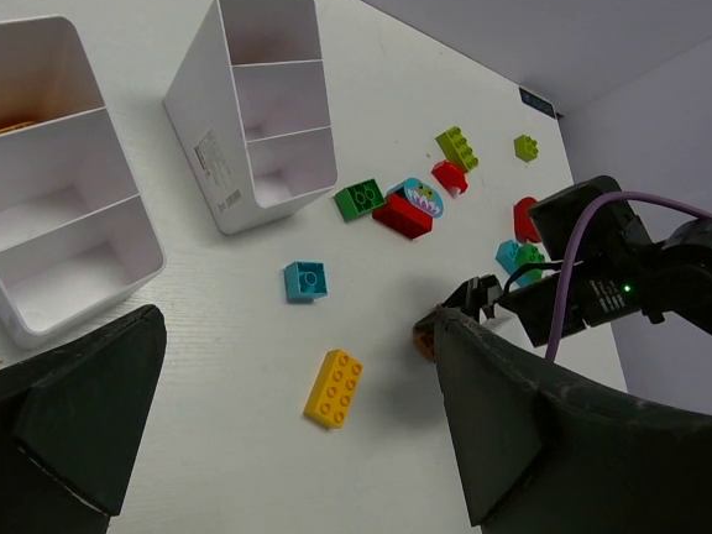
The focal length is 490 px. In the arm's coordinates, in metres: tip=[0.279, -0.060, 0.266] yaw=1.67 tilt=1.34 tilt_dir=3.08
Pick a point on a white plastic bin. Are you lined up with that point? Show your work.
White plastic bin: pixel (270, 122)
Going straight down, the gripper lands at: (102, 402)
Error right in the image ≈ 0.105 m
Error up in the image ≈ 0.275 m
Image right, in the arm's axes = (cos(yaw), sin(yaw)) = (cos(1.67), sin(1.67)) = (-0.099, 0.995)
Image up, in the arm's axes = (-sin(yaw), cos(yaw)) = (-0.995, -0.099)
Move = error right · image right + error up · image up = 0.105 · (-0.099, 0.995) + 0.275 · (-0.995, -0.099) = (-0.284, 0.077) m
Target = tip + move = (0.279, -0.060) + (-0.284, 0.077) = (-0.005, 0.017) m
Distance to move = √((-0.284)² + 0.077²) = 0.294 m
Lined up (within 0.02 m)? 0.294 ≥ 0.02, so no
